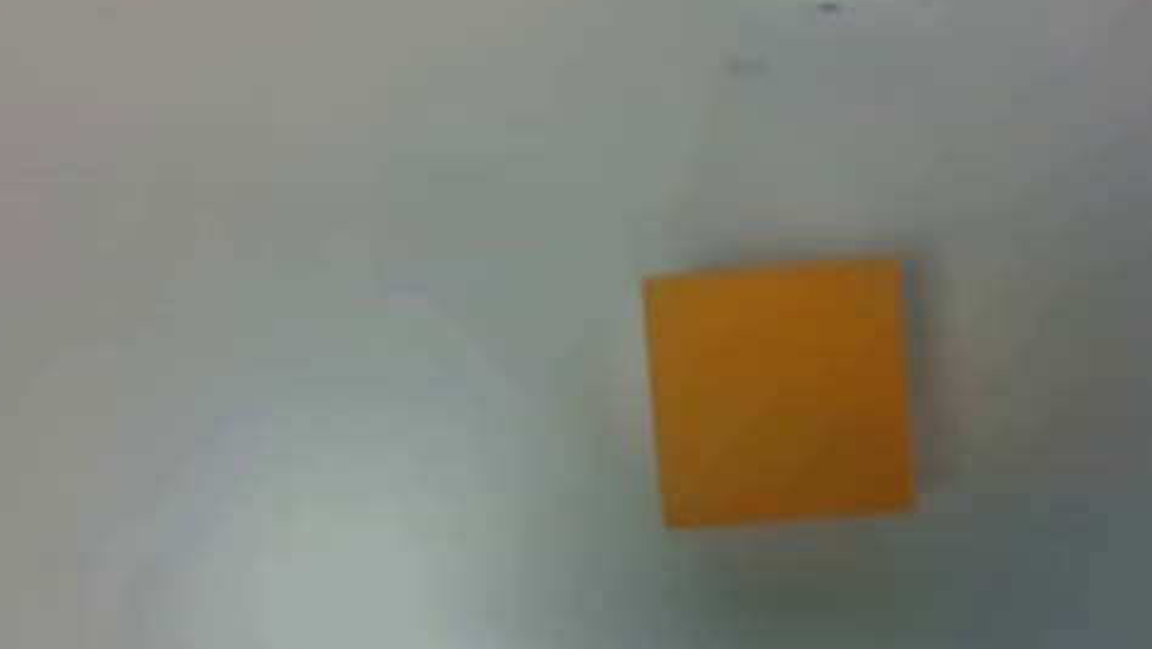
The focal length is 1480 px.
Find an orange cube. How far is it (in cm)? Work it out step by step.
Location: (783, 392)
Edge pixels: (649, 402), (911, 382)
Apparent span = √((911 − 649)² + (402 − 382)²) = 263 px
Real span ≈ 4.2 cm
Depth = focal length × real span ÷ apparent span = 1480 × 4.2 ÷ 263 = 23.6 cm
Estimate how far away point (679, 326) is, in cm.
23.7
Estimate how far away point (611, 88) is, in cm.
27.9
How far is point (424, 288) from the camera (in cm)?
28.2
